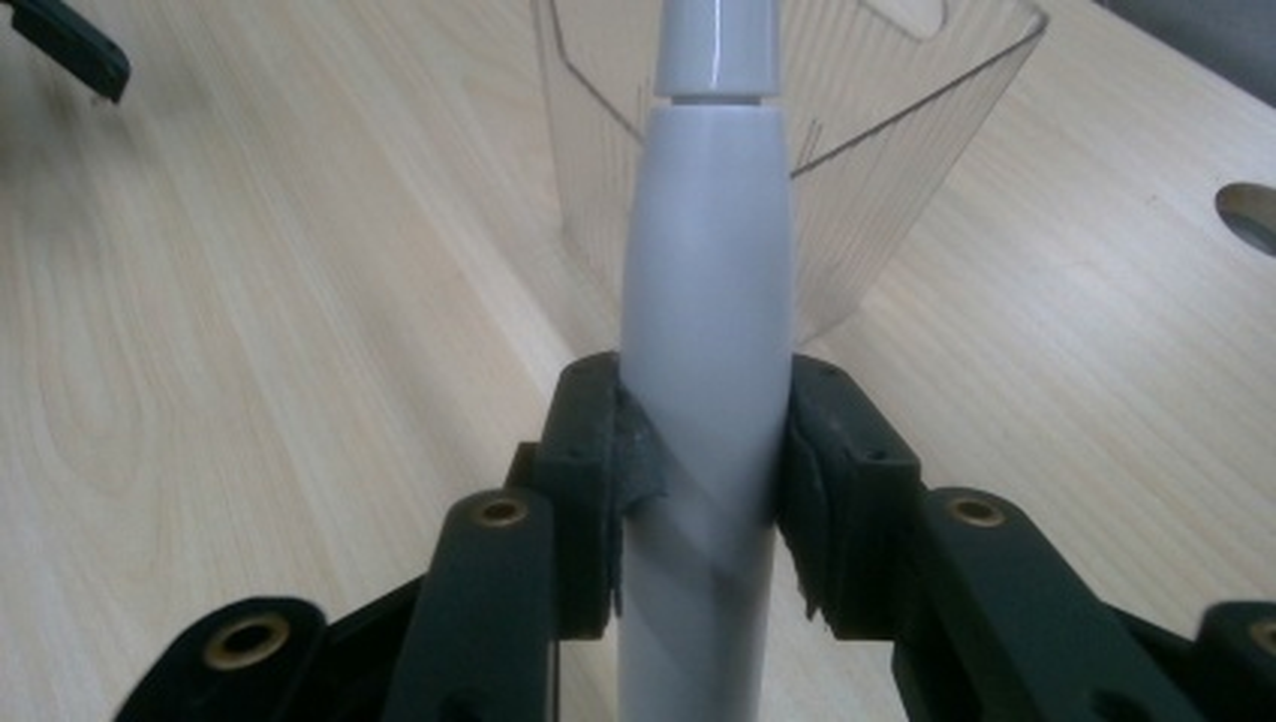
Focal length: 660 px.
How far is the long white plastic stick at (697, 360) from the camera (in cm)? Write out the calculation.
True size ≈ 2.3 cm
Edge pixels: (621, 357), (790, 364)
Size in pixels = √((790 − 621)² + (364 − 357)²) = 169 px
Depth = focal length × true size ÷ size in pixels = 660 × 2.3 ÷ 169 = 9.0 cm
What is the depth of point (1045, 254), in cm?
27.8
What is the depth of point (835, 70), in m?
0.214
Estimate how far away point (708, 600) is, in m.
0.095
